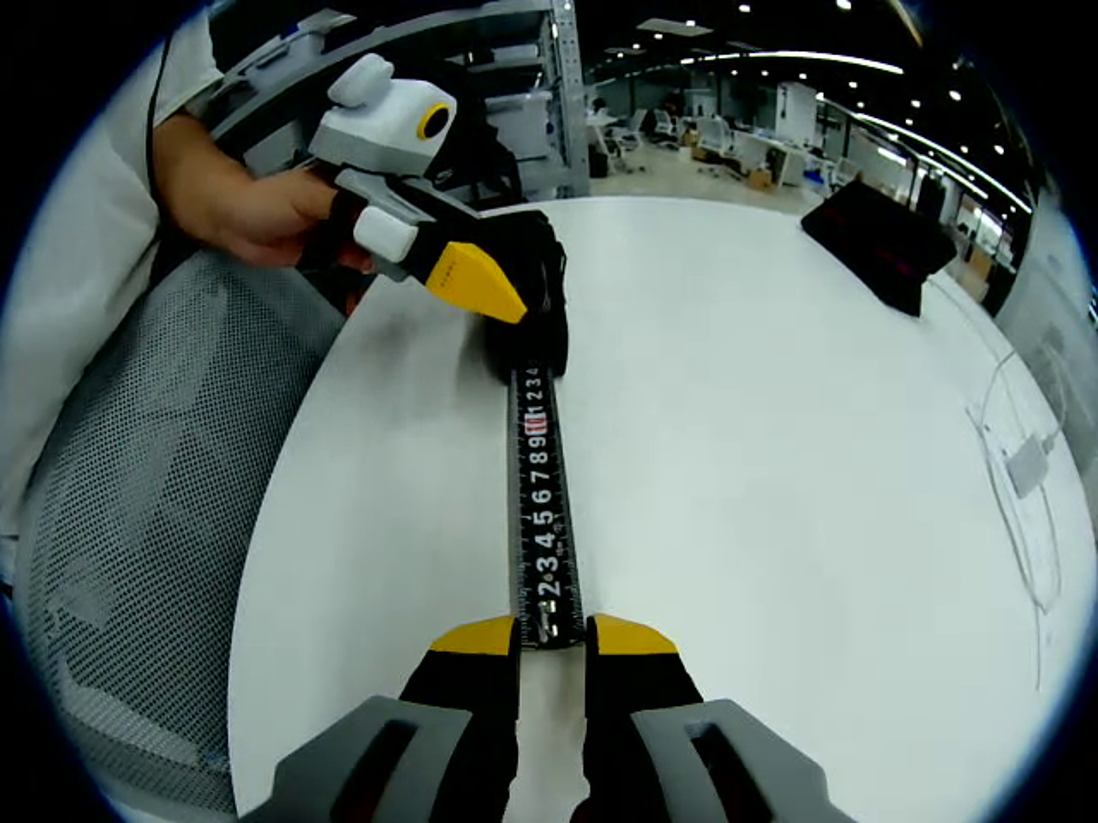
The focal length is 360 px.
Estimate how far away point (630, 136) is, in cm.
352.5
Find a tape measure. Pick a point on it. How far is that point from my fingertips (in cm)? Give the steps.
Where the fingertips would meet: at (564, 600), depth ~ 12.5 cm
Tape measure: at (546, 575), depth ~ 12.4 cm
Forward = object depth - fingertip depth = 12.4 - 12.5 = -0.1 cm
Right of the fingertips ~ -0.7 cm
Down from the fingertips ~ -1.1 cm
Straight-line distance = sqrt(forward**2 + right**2 + down**2) = sqrt((-0.1)**2 + (-0.7)**2 + (-1.1)**2) = 1.3 cm
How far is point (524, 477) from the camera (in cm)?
15.8
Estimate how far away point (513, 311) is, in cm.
16.6
